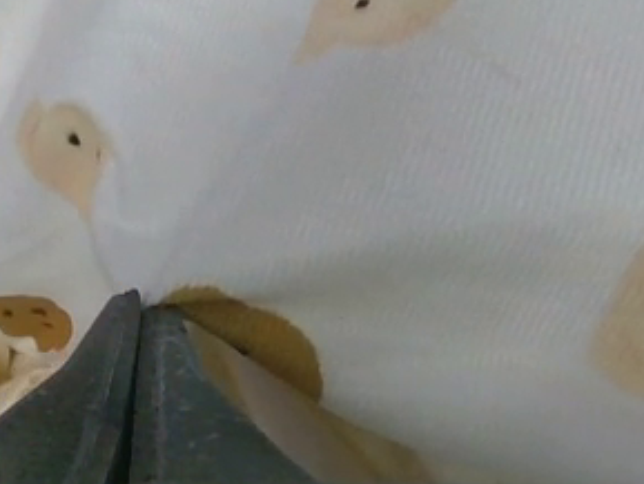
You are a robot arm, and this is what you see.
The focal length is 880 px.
Camera-wise, pixel x=70, y=52 or pixel x=426, y=438, which is closer?
Answer:
pixel x=426, y=438
Camera-wise, pixel x=540, y=277 or pixel x=152, y=90, which is closer?
Answer:
pixel x=540, y=277
Camera-wise, pixel x=177, y=23 or pixel x=533, y=311, which is closer?
Answer:
pixel x=533, y=311
Tell me how far into the scene pixel x=257, y=195 sits, measured from the camera. A rough figure will do.
Answer:
15 cm
Based on this photo, what's the distance between pixel x=257, y=195 and pixel x=533, y=311? A rough figure will do.
Answer:
5 cm
Estimate the true distance between pixel x=540, y=277 and pixel x=177, y=23. A rough figure will do.
Answer:
9 cm
